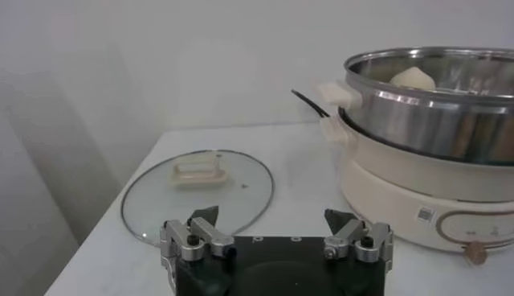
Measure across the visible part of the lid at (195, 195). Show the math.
Real size ≈ 27.8 cm
Endpoints: (121, 206), (273, 184)
Size in pixels = √((273 − 121)² + (206 − 184)²) = 154 px
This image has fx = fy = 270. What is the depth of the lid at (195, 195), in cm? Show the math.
Distance = focal length × real size ÷ size in pixels = 270 × 27.8 ÷ 154 = 48.7 cm
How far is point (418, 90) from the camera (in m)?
0.279
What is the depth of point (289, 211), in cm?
44.0
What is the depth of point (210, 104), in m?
0.706
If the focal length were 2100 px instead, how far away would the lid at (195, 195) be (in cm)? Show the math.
Distance = focal length × real size ÷ size in pixels = 2100 × 27.8 ÷ 154 = 379.1 cm
